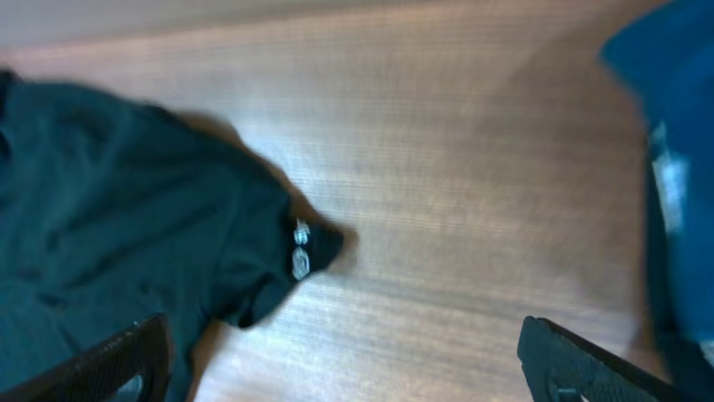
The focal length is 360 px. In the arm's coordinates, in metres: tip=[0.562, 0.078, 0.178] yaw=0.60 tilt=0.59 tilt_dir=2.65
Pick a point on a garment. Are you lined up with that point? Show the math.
Garment: pixel (150, 228)
Spot straight below the gripper: (426, 267)
Gap right in the image ≈ -0.270 m
Gap up in the image ≈ 0.028 m
Image right, in the arm's axes = (cos(yaw), sin(yaw)) = (cos(0.60), sin(0.60)) = (0.825, 0.565)
Image up, in the arm's axes = (-sin(yaw), cos(yaw)) = (-0.565, 0.825)
Move = gap right · image right + gap up · image up = -0.270 · (0.825, 0.565) + 0.028 · (-0.565, 0.825) = (-0.239, -0.129) m
Target = tip + move = (0.562, 0.078) + (-0.239, -0.129) = (0.323, -0.051) m
Length of the move = √((-0.239)² + (-0.129)²) = 0.272 m
Lined up (within 0.02 m)? 0.272 ≥ 0.02, so no
